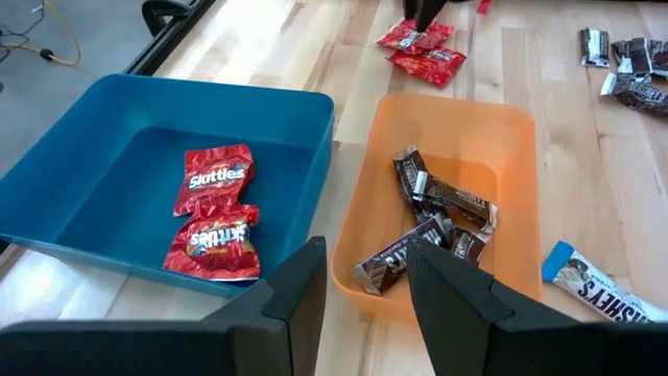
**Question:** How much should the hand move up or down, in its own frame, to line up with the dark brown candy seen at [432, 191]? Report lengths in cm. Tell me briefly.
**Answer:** Move the gripper 4.3 centimetres down.

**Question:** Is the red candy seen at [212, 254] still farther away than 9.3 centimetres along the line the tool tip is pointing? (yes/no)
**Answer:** yes

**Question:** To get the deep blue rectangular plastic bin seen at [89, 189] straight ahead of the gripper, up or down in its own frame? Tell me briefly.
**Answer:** The gripper should go down.

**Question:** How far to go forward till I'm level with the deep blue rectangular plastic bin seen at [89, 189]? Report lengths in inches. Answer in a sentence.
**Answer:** Projected onto the approach axis, the distance from the fingertips to the deep blue rectangular plastic bin seen at [89, 189] comes to 8.9 inches.

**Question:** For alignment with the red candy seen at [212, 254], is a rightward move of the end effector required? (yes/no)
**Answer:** no

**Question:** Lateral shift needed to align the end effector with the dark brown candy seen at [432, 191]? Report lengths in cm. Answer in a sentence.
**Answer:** Measured sideways from the fingers, the position of the dark brown candy seen at [432, 191] is 7.0 centimetres to the right.

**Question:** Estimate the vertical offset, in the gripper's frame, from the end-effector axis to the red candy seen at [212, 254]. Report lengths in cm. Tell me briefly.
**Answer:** It's 8.9 centimetres down.

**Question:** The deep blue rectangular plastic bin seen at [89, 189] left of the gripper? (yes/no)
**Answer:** yes

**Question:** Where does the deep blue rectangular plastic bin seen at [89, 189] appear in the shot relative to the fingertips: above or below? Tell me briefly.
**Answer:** The deep blue rectangular plastic bin seen at [89, 189] appears above the fingertips in the shot.

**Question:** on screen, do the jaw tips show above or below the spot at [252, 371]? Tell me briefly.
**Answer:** In the photo, the jaw tips are above the spot at [252, 371].

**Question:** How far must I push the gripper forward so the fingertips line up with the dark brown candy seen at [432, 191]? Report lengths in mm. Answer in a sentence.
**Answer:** Only counting the approach direction, the dark brown candy seen at [432, 191] is forward of the fingertip plane by 174 millimetres.

